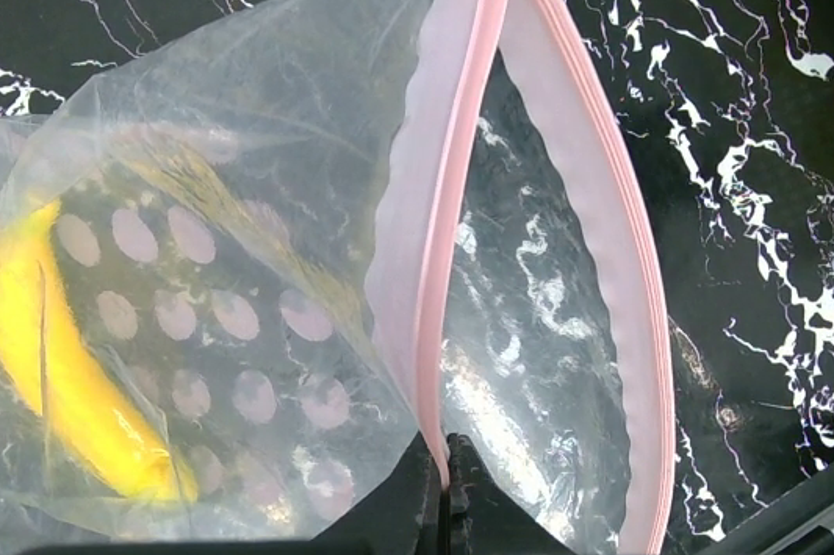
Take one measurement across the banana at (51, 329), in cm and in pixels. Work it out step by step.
True span: about 15.3 cm
Edges: (2, 229), (134, 497)
Span in the image = sqrt((134 - 2)^2 + (497 - 229)^2) = 299 px
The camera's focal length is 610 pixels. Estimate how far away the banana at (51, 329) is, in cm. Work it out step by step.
Depth = focal length * true span / span in the image = 610 * 15.3 / 299 = 31.2 cm
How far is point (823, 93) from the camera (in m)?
0.377
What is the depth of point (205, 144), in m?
0.320
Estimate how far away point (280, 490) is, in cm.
34.4
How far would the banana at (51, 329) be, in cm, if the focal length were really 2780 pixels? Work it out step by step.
Depth = focal length * true span / span in the image = 2780 * 15.3 / 299 = 142.3 cm
